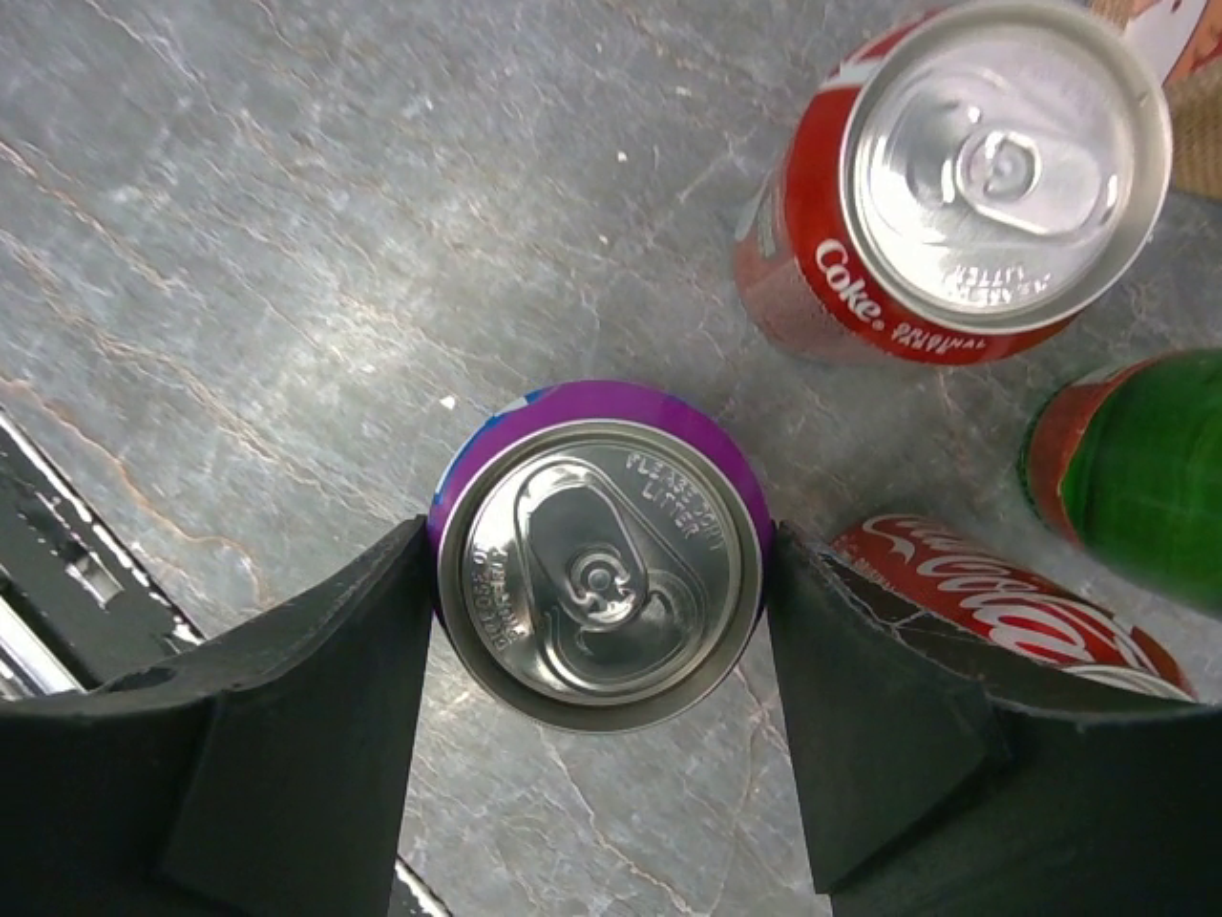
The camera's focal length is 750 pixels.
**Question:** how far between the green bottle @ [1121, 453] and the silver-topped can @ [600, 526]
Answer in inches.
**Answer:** 5.7

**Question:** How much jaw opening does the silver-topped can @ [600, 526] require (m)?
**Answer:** 0.057

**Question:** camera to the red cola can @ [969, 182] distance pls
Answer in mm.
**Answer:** 123

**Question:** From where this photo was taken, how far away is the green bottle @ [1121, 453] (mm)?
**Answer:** 185

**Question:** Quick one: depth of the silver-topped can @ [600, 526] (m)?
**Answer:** 0.121

